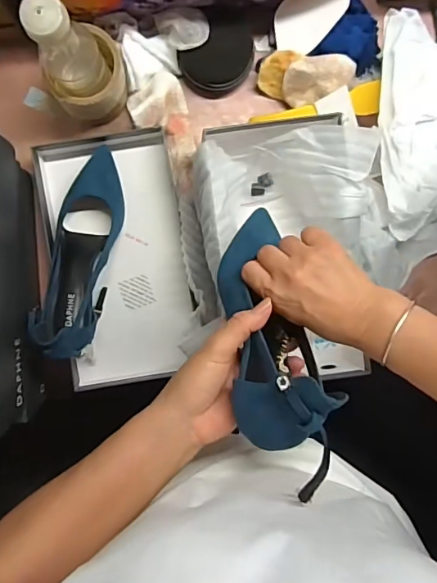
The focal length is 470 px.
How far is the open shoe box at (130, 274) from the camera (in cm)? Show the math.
Opposite edges: (96, 137), (135, 381)
Real span ≈ 31.8 cm
Span in the image = sqrt((135 - 96)^2 + (381 - 137)^2) = 247 px
Distance from the camera = focal length * real span / span in the image = 470 * 31.8 / 247 = 60.5 cm
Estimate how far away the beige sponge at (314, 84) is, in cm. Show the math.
Opposite edges: (283, 99), (355, 63)
Real span ≈ 9.9 cm
Span in the image = sqrt((355 - 283)^2 + (99 - 63)^2) = 80 px
Distance from the camera = focal length * real span / span in the image = 470 * 9.9 / 80 = 58.2 cm
